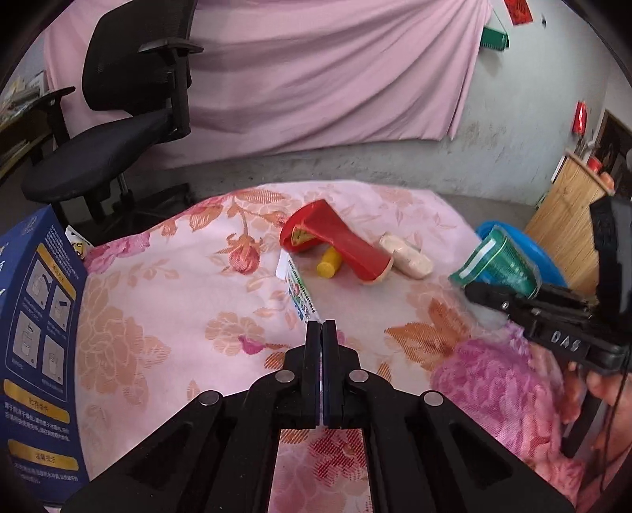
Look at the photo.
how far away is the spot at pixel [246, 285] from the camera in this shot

roughly 6.6 inches

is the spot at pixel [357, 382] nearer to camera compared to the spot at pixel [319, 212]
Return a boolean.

true

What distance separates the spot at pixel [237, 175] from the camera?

roughly 40.0 inches

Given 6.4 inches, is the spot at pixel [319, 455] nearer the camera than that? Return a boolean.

true

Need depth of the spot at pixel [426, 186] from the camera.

roughly 53.3 inches

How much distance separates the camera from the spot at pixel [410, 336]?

roughly 6.1 inches

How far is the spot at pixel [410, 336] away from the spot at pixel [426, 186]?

roughly 57.4 inches

